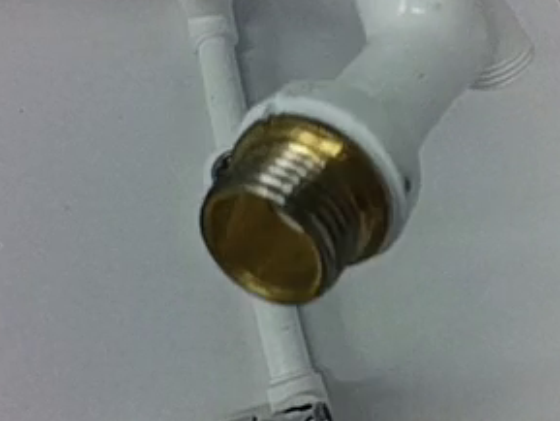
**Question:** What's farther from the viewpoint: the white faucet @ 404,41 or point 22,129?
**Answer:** point 22,129

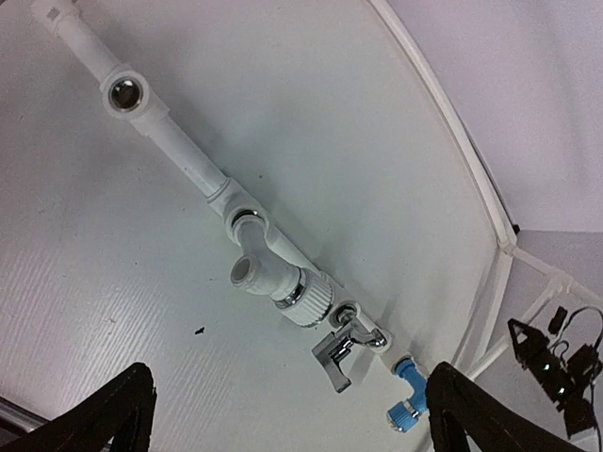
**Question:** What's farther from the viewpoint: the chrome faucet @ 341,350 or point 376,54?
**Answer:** point 376,54

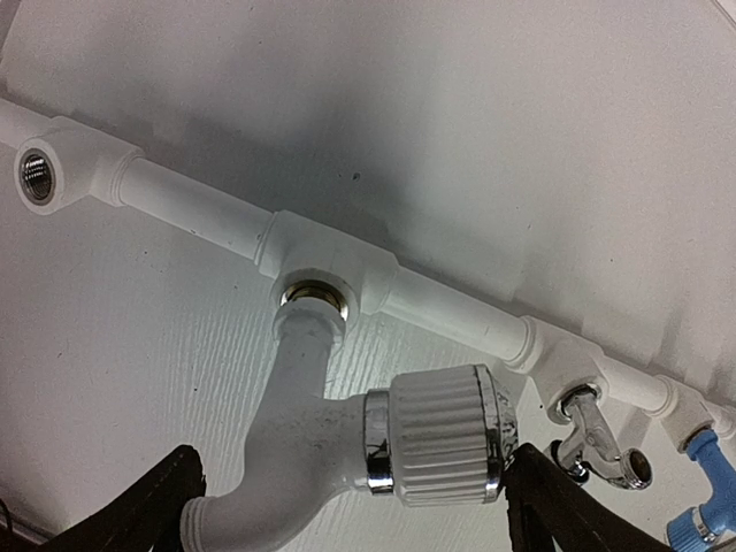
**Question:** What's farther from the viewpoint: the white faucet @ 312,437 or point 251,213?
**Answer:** point 251,213

